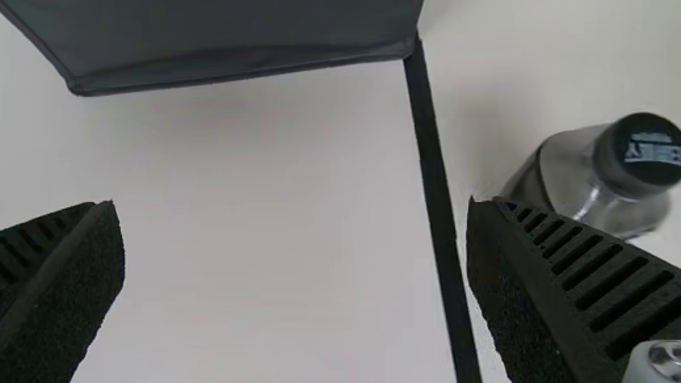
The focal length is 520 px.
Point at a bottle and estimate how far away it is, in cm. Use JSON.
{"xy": [609, 175], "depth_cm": 24.6}
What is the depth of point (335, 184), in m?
0.41
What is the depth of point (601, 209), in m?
0.27
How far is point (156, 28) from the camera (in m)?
0.36
